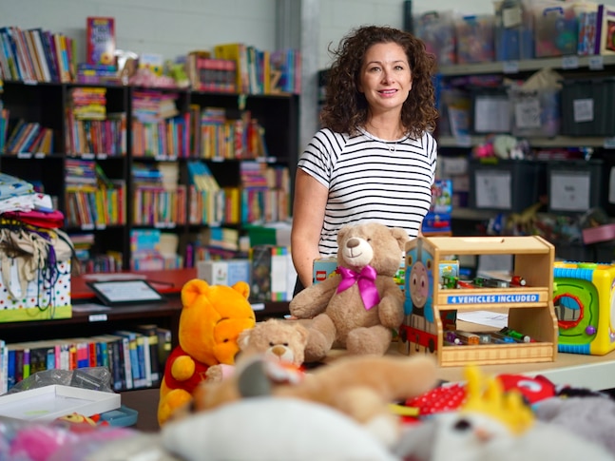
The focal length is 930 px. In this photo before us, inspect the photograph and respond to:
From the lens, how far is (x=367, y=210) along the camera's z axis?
262cm

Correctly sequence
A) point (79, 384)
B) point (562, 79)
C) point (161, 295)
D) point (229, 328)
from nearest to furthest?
point (229, 328), point (79, 384), point (161, 295), point (562, 79)

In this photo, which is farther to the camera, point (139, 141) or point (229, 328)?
point (139, 141)

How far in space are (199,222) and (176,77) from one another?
1.03 metres

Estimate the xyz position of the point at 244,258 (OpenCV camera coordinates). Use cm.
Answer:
(-32, 14, 470)

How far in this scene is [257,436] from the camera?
0.97 m

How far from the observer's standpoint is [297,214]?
2639mm

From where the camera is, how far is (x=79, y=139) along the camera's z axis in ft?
20.1

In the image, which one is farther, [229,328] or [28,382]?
[28,382]

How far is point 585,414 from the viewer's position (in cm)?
135

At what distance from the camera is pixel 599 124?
204 inches

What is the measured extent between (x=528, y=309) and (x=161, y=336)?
271 centimetres

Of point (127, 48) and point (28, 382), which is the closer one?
point (28, 382)

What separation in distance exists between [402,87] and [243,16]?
192 inches

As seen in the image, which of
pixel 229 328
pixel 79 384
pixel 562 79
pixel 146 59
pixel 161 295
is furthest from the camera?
pixel 146 59

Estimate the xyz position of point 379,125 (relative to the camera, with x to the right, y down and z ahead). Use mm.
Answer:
(205, -296, 2650)

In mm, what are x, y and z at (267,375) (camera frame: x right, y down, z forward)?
(-49, 177, 1141)

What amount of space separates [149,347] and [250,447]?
137 inches

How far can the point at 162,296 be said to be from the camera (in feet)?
14.3

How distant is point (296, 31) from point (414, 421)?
20.2ft

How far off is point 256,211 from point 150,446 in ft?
19.1

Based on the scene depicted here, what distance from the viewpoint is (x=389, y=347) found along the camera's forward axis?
6.49 feet

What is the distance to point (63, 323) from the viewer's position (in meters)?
3.95
